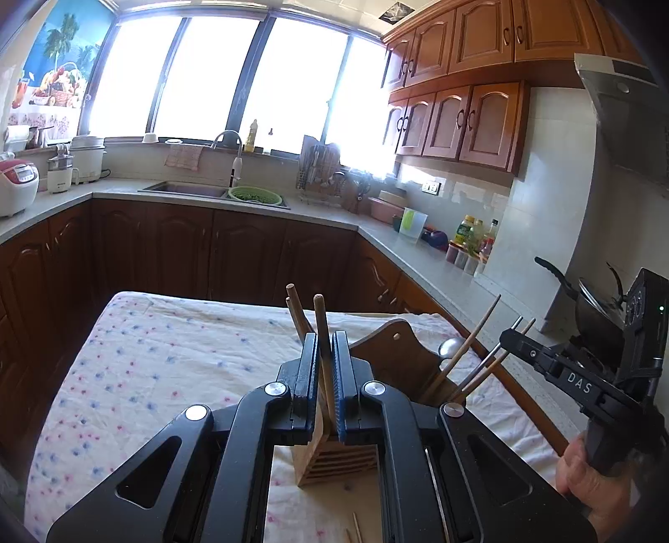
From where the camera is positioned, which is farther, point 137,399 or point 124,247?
point 124,247

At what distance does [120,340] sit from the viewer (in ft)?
1.002

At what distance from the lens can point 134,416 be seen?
210 mm

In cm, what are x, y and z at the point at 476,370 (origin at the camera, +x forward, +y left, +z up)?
(19.9, -14.5, -9.0)

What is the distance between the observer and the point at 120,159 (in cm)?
124.3

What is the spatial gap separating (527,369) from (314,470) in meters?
0.488

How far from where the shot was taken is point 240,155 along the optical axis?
56.94 inches

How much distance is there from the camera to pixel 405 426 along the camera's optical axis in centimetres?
6.0

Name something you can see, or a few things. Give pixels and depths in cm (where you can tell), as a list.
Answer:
- grey countertop [418, 259]
- wooden utensil holder [335, 460]: 18.3 cm
- wooden chopstick [322, 330]: 12.9 cm
- spoon [450, 347]: 24.6 cm

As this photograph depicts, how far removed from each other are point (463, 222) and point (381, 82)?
1.177m

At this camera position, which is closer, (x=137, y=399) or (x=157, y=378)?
(x=137, y=399)

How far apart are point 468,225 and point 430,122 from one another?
1.958 feet

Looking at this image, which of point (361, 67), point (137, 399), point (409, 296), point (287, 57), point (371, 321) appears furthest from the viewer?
point (361, 67)

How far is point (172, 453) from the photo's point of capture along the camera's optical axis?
0.050 metres

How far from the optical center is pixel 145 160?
1.307m

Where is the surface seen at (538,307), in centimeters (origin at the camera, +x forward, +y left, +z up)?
(61.5, -70.2, -10.7)

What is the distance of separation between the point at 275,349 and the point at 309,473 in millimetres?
231

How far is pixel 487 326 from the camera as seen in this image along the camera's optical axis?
54.6 centimetres
